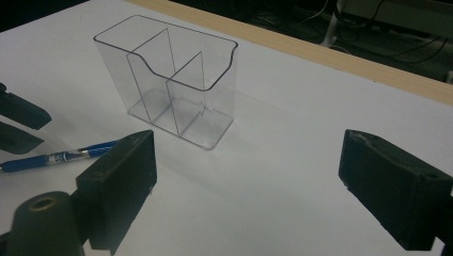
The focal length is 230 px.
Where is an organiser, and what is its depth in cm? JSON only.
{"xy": [170, 62], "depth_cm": 26.4}
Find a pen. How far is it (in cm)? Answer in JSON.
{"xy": [93, 152], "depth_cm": 24.5}
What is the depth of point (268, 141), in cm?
26.6
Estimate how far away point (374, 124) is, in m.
0.283
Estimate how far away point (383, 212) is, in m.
0.074
